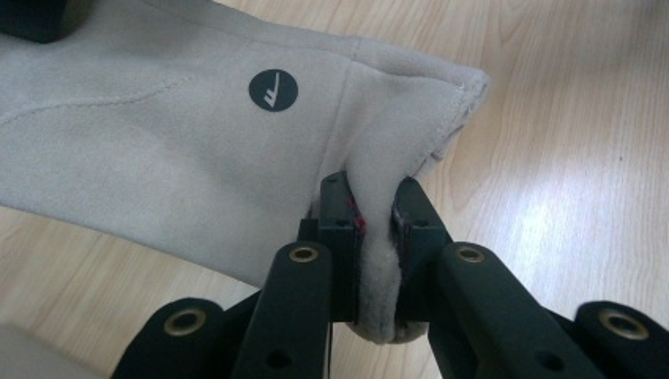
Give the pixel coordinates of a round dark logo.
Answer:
[272,90]

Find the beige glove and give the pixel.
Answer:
(158, 135)

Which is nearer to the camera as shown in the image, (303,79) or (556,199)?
(303,79)

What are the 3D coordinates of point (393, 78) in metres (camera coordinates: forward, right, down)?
(0.162, 0.028, -0.053)

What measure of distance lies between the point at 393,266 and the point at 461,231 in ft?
0.418

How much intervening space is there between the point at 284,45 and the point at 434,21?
13.9cm

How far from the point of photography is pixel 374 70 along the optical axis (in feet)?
0.535

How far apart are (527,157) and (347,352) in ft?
0.506

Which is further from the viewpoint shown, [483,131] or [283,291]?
[483,131]

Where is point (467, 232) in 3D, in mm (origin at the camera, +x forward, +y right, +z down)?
(195, 76, 25)

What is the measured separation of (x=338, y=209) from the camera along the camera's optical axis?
0.286ft

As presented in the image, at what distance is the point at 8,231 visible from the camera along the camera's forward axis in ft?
0.805

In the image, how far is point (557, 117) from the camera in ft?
0.690

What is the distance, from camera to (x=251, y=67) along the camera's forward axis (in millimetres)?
162

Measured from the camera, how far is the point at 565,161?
200 millimetres

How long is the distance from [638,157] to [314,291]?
225 millimetres

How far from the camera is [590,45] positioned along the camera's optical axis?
224 mm

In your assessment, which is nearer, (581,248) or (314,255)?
(314,255)

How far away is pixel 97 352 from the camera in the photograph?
20.4 centimetres
